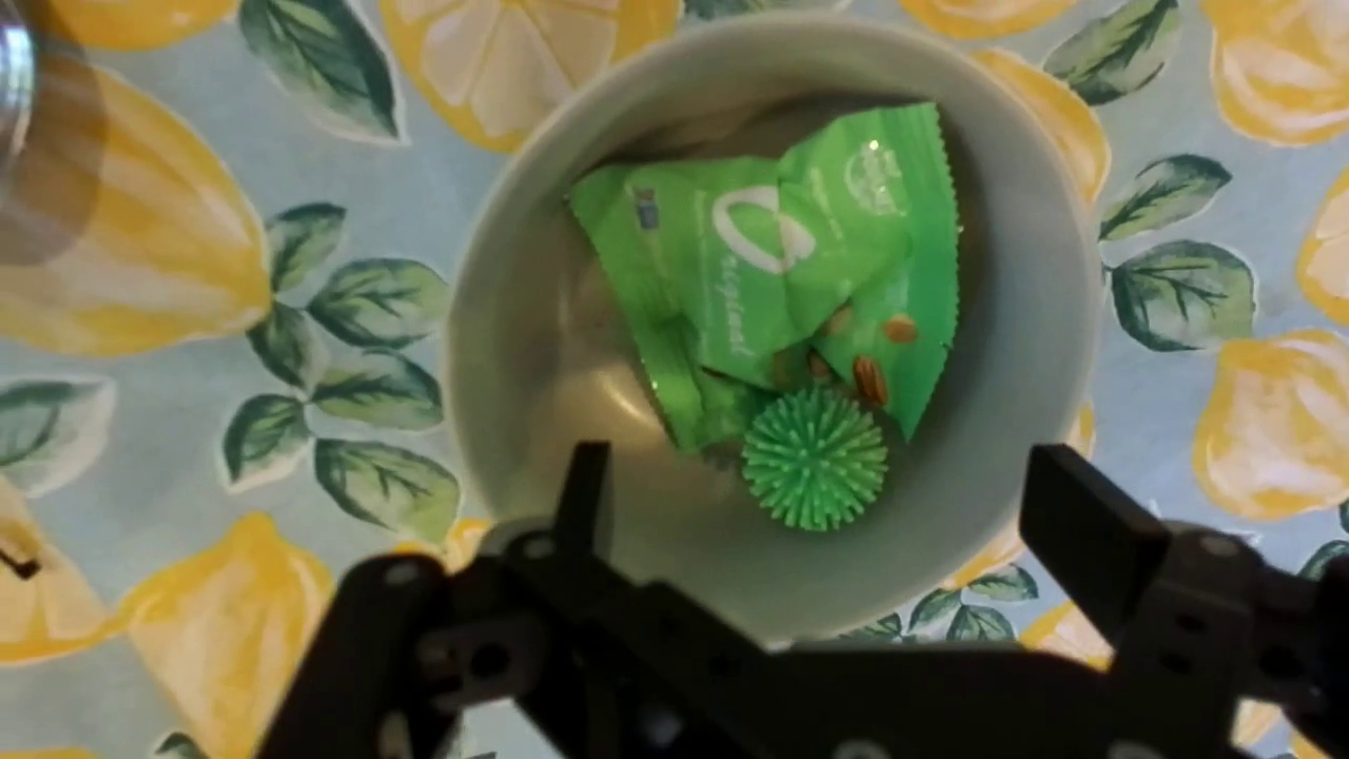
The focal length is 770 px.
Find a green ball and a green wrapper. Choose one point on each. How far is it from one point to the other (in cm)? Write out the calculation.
Green ball: pixel (815, 460), depth ≈ 19.8 cm
Green wrapper: pixel (769, 253), depth ≈ 18.3 cm
Gap in the image plane ≈ 5.2 cm
Depth gap = 19.8 - 18.3 = 1.5 cm
Straight-line distance = √(gap in the image plane² + depth gap²) = √(5.2² + 1.5²) = 5.4 cm
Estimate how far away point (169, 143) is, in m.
0.192
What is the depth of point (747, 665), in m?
0.084
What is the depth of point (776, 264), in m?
0.184
